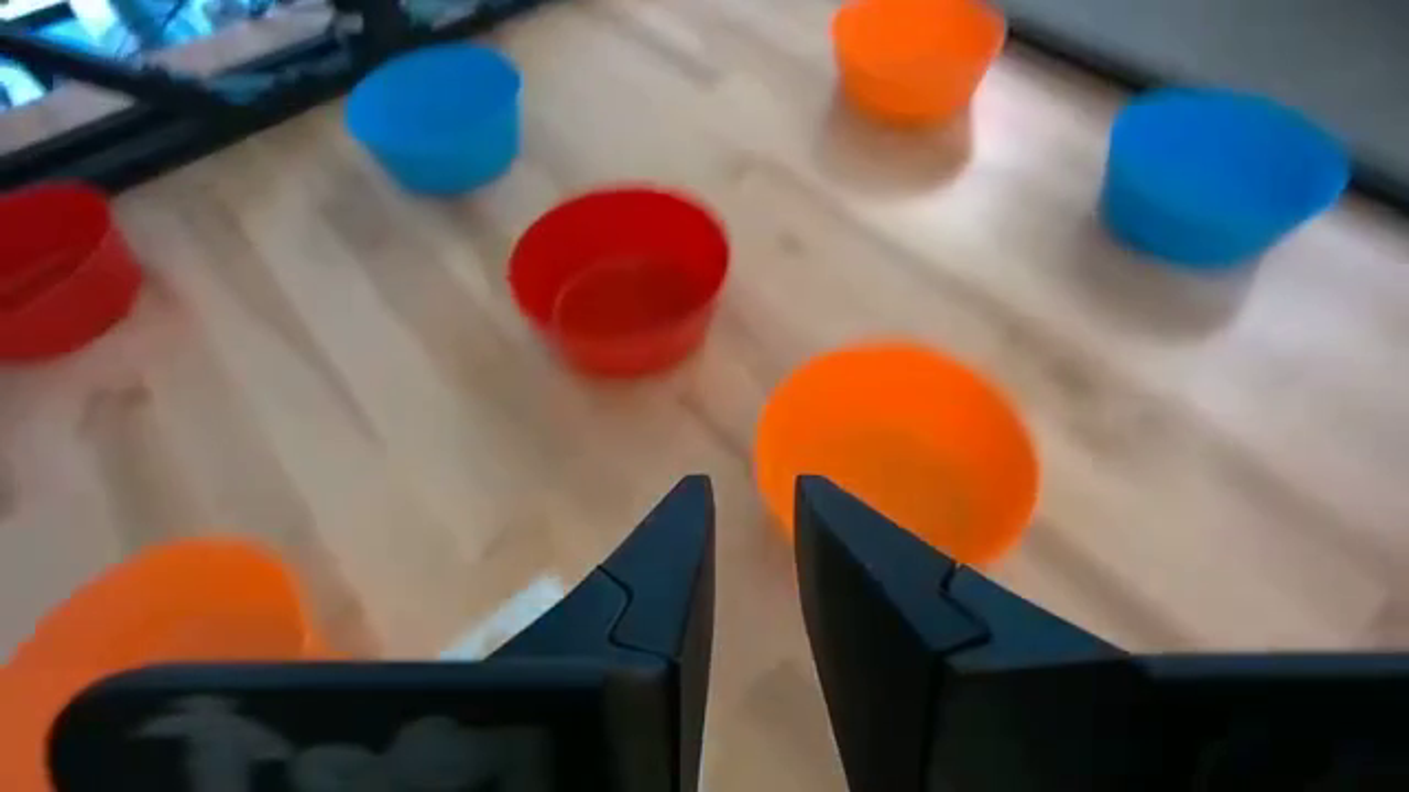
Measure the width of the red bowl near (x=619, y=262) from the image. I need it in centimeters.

11.5

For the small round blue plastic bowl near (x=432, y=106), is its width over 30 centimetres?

no

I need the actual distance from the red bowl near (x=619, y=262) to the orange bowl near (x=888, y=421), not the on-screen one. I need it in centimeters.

18.9

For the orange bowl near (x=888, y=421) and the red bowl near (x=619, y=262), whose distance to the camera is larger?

red bowl

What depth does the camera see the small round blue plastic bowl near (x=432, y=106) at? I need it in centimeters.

52.5

